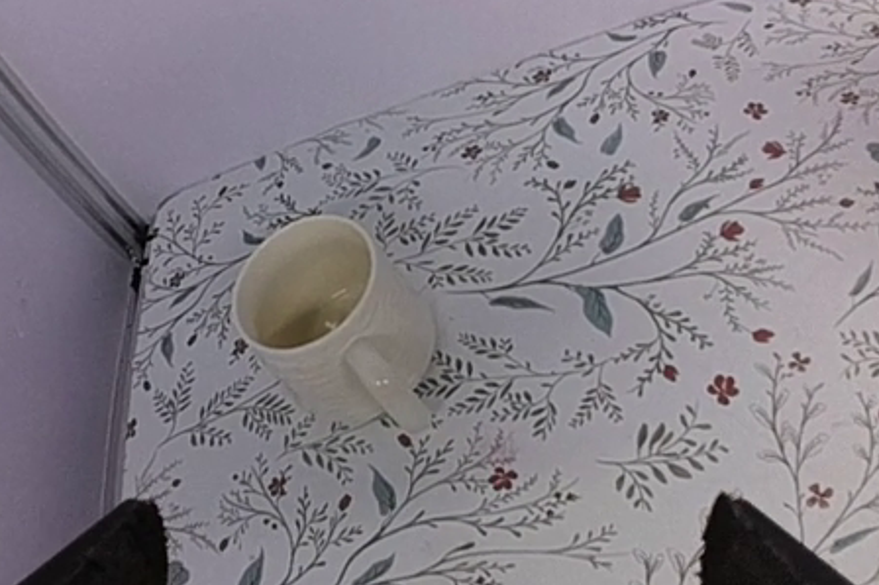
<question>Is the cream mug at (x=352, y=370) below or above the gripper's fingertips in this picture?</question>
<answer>Above</answer>
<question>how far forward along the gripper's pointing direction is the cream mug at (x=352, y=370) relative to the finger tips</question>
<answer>~21 cm</answer>
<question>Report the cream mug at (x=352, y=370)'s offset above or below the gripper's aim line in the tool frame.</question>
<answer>Down: 14 cm</answer>
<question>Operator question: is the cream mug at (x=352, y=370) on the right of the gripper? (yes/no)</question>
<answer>No</answer>
